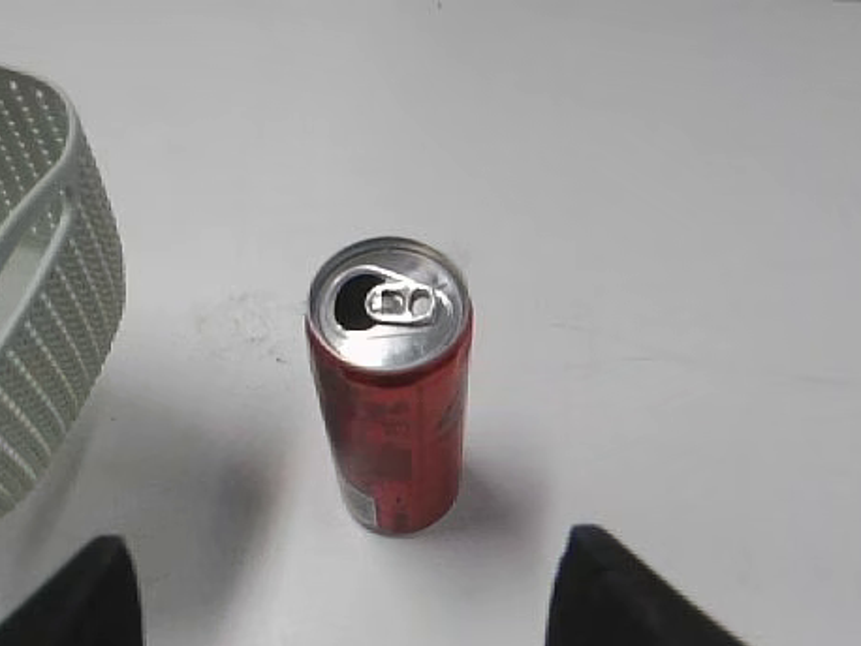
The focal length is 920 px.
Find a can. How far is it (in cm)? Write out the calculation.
Position in the image: (391, 308)
Endpoints: (316, 386), (467, 386)
Size in pixels = 467 − 316 = 151 px
Physical size ≈ 5.1 cm
Distance from the camera = focal length × physical size / size in pixels = 920 × 5.1 / 151 = 31.1 cm
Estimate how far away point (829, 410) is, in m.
0.414
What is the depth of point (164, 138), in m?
0.536
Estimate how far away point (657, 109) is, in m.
0.517
